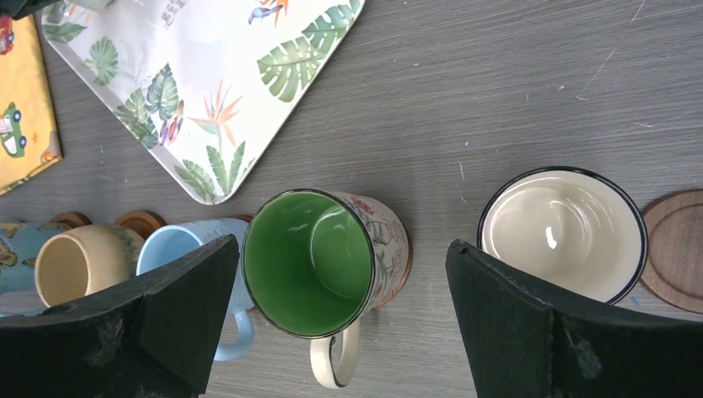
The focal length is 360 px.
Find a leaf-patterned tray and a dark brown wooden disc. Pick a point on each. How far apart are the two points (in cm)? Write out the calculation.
Leaf-patterned tray: at (198, 68), depth: about 42.9 cm
Dark brown wooden disc: at (672, 275), depth: about 26.1 cm
Gap across the image: about 47.1 cm
Depth gap = 42.9 - 26.1 = 16.8 cm
Straight-line distance = sqrt(gap across the image^2 + depth gap^2) = sqrt(47.1^2 + 16.8^2) = 50.0 cm
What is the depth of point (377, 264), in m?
0.23
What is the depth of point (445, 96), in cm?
33.1
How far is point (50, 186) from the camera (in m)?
0.53
